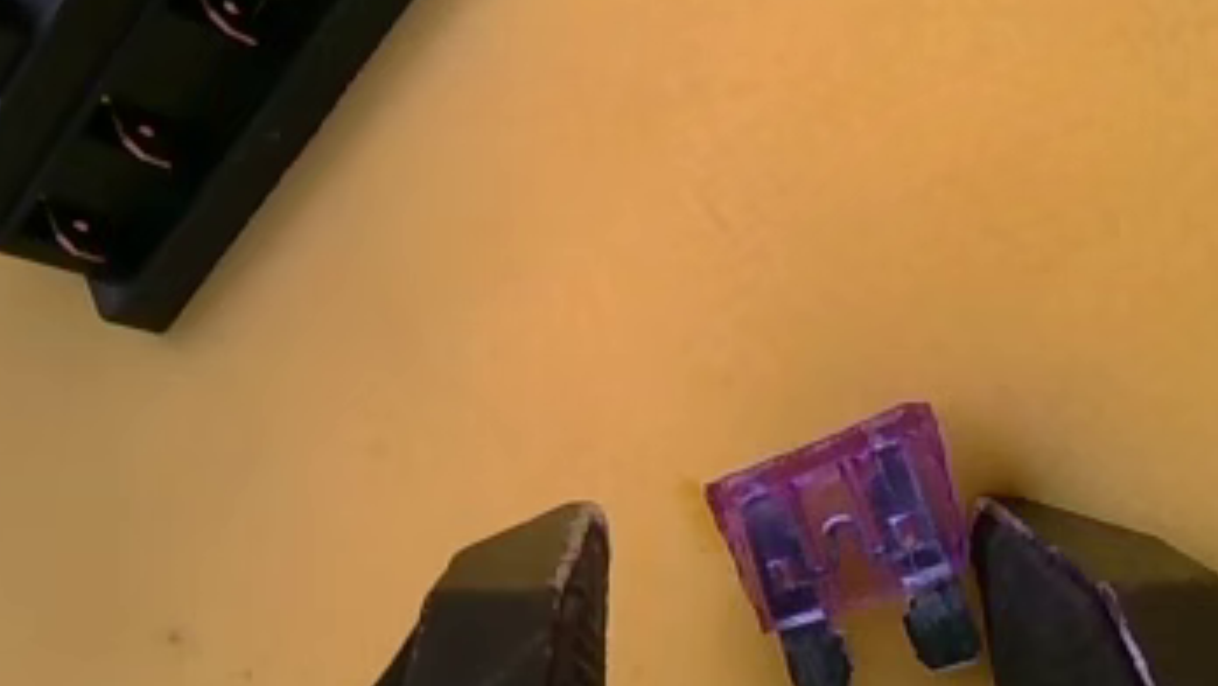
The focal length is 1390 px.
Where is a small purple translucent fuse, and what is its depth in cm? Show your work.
Location: (848, 519)
Opposite edges: (755, 607), (962, 522)
Apparent span = sqrt((962 - 755)^2 + (607 - 522)^2) = 224 px
Real span: about 1.6 cm
Depth = focal length * real span / apparent span = 1390 * 1.6 / 224 = 9.9 cm
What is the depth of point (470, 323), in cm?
13.0
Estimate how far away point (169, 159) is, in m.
0.15
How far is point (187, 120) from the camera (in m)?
0.15
